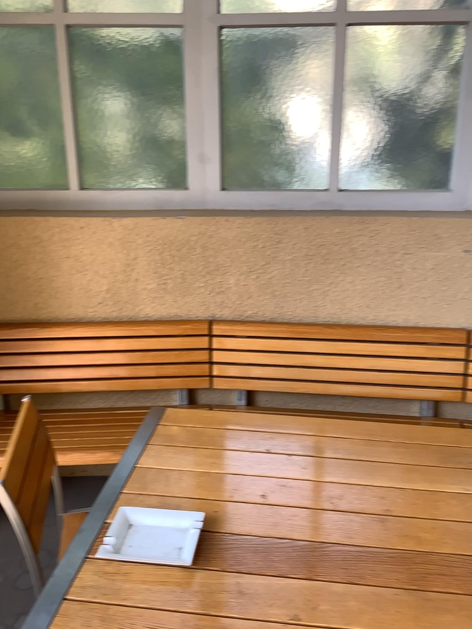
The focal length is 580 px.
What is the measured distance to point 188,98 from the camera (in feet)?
7.92

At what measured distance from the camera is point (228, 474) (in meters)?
1.50

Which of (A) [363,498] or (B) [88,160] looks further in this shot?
(B) [88,160]

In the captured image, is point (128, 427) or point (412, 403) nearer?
point (128, 427)

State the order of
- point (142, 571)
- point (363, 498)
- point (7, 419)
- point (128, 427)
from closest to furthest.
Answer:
point (142, 571)
point (363, 498)
point (128, 427)
point (7, 419)

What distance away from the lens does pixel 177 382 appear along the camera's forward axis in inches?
101

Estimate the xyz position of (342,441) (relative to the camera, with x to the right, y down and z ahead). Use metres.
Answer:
(0.30, 0.36, 1.65)

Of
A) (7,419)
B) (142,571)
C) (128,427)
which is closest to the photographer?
(142,571)

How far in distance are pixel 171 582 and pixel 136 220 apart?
62.6 inches

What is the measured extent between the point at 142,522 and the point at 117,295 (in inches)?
54.2

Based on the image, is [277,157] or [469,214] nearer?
[469,214]

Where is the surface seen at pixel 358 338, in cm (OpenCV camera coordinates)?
(51, 10, 242)

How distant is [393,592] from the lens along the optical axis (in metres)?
1.12

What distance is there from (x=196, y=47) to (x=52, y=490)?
78.8 inches

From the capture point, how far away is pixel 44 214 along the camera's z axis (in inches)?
94.3

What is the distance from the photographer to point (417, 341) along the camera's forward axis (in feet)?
7.83

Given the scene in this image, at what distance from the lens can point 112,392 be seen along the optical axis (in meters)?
2.58

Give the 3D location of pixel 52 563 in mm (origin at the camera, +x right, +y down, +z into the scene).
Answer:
(-680, 925, 2160)

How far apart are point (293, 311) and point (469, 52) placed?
1253mm

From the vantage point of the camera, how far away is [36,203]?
7.87 feet

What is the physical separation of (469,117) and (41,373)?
2.09 m

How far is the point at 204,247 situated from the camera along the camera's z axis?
2449mm

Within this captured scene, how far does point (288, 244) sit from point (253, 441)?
3.36 feet
